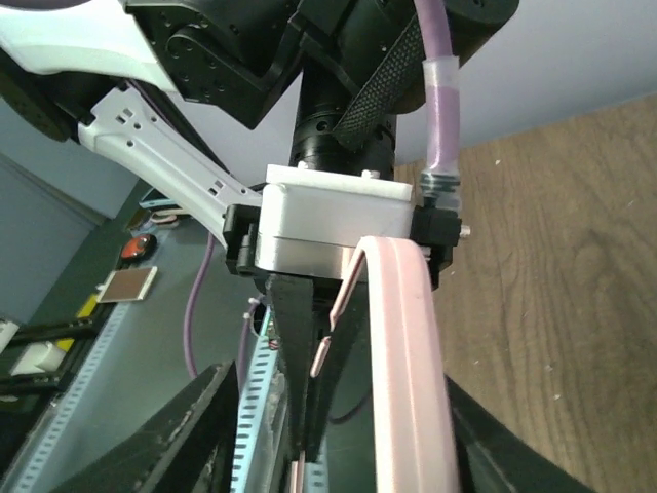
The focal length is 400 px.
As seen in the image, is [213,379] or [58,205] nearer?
[213,379]

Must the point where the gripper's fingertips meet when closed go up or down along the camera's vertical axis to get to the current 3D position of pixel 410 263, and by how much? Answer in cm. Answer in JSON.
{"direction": "up", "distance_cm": 3.1}

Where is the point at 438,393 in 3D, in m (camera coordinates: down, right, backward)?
(0.024, 0.018, -0.066)

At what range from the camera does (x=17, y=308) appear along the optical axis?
2.80m

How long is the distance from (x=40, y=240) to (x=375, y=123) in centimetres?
353.5

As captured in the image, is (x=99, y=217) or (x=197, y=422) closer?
(x=197, y=422)

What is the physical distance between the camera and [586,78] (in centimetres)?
56.5

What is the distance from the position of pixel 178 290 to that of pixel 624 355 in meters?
0.64

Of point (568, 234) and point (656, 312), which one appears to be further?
point (568, 234)

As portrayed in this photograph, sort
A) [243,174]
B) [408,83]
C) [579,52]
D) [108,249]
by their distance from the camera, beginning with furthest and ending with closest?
1. [108,249]
2. [243,174]
3. [579,52]
4. [408,83]

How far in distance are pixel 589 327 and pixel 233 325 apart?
1.449 ft

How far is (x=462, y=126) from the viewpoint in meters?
0.65

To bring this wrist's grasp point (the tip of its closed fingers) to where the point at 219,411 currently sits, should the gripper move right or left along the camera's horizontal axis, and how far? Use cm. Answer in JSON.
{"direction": "left", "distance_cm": 2.3}

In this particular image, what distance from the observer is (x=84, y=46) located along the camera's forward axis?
0.26m

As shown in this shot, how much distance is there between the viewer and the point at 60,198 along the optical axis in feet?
10.25

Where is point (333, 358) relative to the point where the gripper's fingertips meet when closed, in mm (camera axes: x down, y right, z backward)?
(11, 1, -68)

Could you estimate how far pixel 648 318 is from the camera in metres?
0.35

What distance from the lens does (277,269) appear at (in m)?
0.11

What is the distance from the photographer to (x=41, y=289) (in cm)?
293.7

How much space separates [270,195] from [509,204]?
1.502 ft

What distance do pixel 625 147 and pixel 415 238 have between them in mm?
499

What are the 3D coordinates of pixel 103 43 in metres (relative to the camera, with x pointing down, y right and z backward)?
(-0.129, -0.142, -0.252)

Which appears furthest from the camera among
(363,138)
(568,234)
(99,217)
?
(99,217)

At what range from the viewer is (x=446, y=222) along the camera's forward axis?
0.12m

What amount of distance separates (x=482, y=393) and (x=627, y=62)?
1.642 feet

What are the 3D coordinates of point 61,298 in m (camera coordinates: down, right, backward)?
(0.363, -1.857, -2.774)

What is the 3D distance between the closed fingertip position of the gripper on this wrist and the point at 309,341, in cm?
6.7
